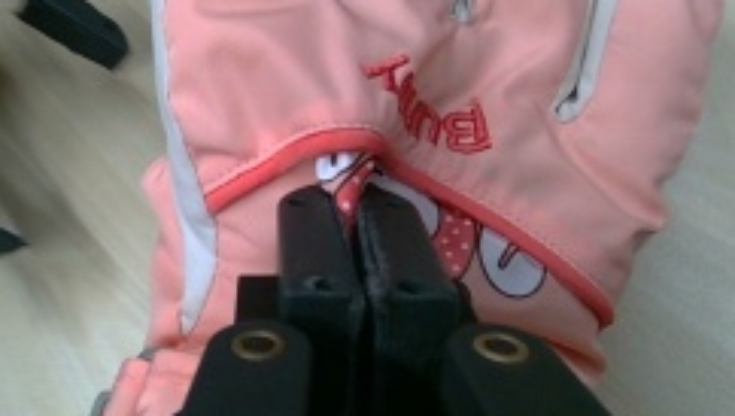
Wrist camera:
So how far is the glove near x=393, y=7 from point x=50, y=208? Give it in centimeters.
18.4 centimeters
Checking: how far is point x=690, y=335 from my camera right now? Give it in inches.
6.9 inches
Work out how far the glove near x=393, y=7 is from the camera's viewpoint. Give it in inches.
3.9 inches
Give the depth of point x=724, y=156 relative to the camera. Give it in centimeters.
19.0 centimeters
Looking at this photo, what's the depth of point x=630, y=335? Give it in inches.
7.1 inches
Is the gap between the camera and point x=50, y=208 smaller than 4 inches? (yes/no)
No
